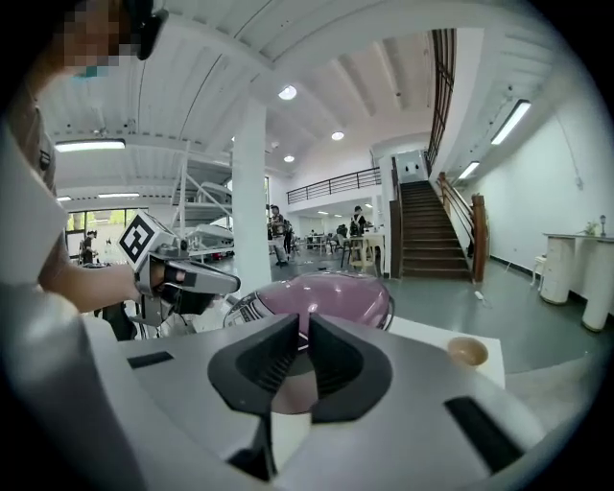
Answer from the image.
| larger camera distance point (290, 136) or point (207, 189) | Point (290, 136). |
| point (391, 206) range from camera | 216 centimeters. |
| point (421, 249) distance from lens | 241 centimeters. |
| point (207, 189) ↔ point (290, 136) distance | 686 centimeters. |
